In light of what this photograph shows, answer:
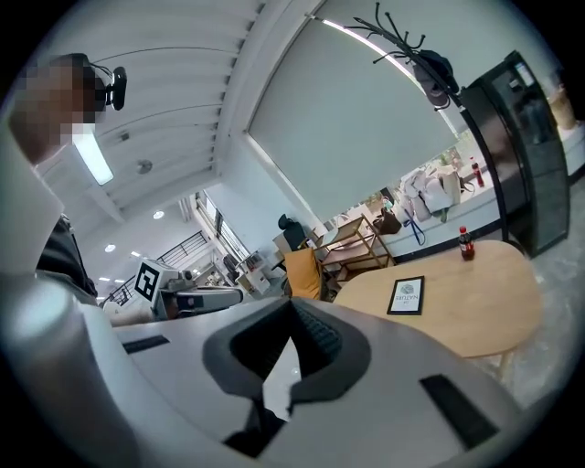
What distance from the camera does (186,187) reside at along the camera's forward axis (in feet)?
6.675

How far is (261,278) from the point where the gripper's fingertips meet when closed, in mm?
2799

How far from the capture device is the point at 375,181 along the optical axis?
1220mm

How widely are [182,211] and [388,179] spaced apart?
7.558m

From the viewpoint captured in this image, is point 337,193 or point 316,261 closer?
point 316,261

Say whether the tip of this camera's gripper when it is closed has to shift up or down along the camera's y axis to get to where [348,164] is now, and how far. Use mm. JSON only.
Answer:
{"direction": "up", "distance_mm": 744}

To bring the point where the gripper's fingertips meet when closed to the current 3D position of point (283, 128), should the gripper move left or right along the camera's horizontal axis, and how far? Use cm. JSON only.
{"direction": "left", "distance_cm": 10.3}

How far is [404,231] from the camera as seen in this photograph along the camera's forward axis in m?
1.068

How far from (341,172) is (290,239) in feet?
3.672

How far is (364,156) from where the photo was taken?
3.790 feet

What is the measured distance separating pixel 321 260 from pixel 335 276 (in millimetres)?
295

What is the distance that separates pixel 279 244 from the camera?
8.184 ft

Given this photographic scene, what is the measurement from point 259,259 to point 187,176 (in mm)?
2128

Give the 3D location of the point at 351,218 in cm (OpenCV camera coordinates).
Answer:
(86.3, -20.1, 193.7)

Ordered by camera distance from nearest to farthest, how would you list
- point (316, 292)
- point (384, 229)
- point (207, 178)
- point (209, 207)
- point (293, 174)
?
point (316, 292) < point (384, 229) < point (293, 174) < point (207, 178) < point (209, 207)

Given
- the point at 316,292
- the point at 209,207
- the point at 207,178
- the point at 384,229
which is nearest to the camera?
the point at 316,292

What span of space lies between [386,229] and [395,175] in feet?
1.722

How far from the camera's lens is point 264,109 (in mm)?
1449

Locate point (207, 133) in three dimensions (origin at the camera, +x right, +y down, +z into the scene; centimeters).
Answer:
(-131.3, -150.1, 166.2)

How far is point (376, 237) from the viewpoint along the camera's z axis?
120.5 centimetres

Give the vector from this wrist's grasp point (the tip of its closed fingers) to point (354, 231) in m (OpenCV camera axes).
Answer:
(0.500, -0.053, 0.948)

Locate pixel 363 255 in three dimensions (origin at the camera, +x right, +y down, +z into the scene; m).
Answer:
(0.609, 0.206, 1.109)

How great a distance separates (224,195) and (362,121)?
9.520 ft

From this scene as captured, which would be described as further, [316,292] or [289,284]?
[289,284]

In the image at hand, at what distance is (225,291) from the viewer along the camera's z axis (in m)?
0.196

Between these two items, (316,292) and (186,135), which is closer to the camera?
(316,292)

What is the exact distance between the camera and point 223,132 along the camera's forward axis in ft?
5.510
